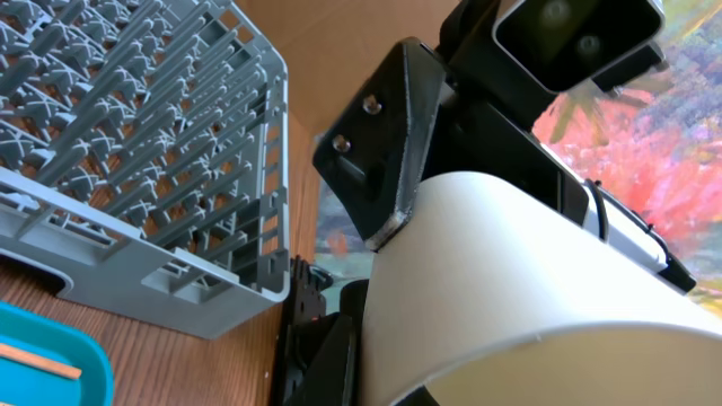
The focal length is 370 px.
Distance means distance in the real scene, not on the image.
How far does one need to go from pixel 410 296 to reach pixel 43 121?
0.40 meters

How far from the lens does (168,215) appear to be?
1.338 ft

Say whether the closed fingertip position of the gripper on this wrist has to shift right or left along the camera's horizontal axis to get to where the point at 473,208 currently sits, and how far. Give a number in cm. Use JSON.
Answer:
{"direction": "right", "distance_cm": 2.9}

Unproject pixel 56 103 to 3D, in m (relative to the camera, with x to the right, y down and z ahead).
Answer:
(-0.289, -0.096, 0.344)

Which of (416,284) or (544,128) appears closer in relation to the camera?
(416,284)

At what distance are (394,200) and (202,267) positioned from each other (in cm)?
24.6

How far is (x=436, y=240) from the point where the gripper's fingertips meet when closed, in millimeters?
32

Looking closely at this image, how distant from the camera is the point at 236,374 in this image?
1.328 feet

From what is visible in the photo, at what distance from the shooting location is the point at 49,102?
0.33 metres

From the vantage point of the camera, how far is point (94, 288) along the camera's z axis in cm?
29.0

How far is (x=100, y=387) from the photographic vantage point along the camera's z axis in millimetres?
277

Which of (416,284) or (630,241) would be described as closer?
(416,284)

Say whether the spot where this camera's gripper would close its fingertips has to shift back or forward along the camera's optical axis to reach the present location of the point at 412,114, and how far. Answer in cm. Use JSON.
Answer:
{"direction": "forward", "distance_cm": 2.6}

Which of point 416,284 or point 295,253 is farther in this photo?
point 295,253

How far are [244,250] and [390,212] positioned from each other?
0.35 meters

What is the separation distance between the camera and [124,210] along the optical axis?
1.136 feet

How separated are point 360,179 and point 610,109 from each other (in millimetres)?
1030

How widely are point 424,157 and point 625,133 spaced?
1.09 metres

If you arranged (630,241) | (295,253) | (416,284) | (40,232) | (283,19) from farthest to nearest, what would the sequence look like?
1. (283,19)
2. (295,253)
3. (630,241)
4. (40,232)
5. (416,284)

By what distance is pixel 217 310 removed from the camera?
0.35 metres

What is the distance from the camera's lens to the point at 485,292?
0.06 meters

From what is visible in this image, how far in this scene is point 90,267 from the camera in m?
0.27

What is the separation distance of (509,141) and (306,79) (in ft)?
2.35

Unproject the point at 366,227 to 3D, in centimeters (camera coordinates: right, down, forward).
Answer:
(0.1, 0.7, 11.2)

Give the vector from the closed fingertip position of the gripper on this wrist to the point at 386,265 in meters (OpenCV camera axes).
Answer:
(0.007, -0.018, 0.000)

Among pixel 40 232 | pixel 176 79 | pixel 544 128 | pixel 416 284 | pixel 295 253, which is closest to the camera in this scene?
pixel 416 284

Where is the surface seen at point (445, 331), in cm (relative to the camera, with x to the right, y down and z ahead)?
(1.4, 2.1, 6.1)
